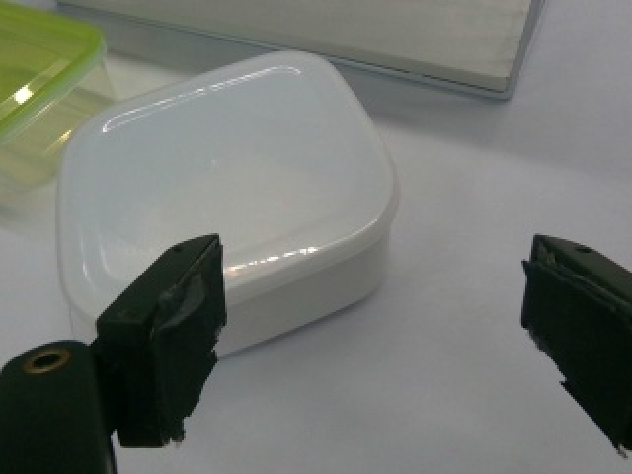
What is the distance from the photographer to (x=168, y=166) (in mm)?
171

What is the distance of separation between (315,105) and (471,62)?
0.431 ft

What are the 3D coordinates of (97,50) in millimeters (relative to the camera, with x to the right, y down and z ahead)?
(-127, -109, 254)

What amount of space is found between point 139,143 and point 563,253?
162 mm

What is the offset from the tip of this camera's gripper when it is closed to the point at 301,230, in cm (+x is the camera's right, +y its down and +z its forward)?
(-1.9, -0.9, 3.5)

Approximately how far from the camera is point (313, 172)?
159 millimetres

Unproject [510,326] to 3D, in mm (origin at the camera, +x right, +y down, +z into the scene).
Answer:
(85, 39, 183)

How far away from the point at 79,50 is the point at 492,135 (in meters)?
0.247

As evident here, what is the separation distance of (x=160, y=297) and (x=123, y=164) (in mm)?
120

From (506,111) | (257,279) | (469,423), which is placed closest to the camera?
(257,279)

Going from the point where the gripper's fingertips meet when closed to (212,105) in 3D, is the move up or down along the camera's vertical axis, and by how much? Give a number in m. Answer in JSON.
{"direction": "up", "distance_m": 0.063}

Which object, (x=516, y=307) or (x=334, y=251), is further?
(x=516, y=307)

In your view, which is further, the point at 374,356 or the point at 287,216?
the point at 374,356

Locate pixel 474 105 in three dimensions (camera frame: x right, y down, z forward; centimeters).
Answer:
(9.6, -7.9, 25.4)

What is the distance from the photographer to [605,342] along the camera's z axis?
70mm

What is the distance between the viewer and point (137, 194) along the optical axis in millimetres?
166

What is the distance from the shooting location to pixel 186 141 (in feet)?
0.582

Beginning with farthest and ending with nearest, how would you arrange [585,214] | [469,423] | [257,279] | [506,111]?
1. [506,111]
2. [585,214]
3. [469,423]
4. [257,279]

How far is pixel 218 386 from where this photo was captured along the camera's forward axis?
0.621 ft

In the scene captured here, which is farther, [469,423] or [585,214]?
[585,214]

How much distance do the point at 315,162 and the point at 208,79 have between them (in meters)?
0.073

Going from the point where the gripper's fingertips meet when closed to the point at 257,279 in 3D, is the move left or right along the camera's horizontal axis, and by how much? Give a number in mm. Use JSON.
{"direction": "left", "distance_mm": 33}

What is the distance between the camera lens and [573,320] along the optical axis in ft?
0.255

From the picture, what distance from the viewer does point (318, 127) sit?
0.171m

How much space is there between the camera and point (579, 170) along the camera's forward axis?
219mm

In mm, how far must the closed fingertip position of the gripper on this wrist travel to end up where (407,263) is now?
99

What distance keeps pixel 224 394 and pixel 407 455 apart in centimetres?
8.0
